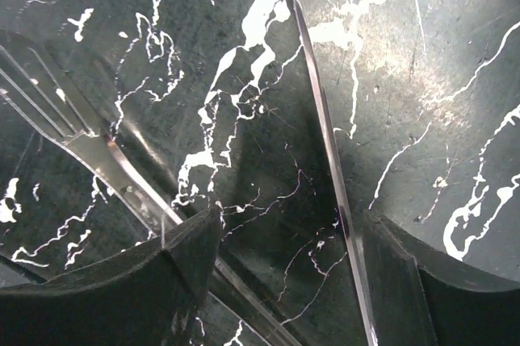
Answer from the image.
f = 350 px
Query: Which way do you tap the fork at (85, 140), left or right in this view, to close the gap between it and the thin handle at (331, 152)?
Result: right
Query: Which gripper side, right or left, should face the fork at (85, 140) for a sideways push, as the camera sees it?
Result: left
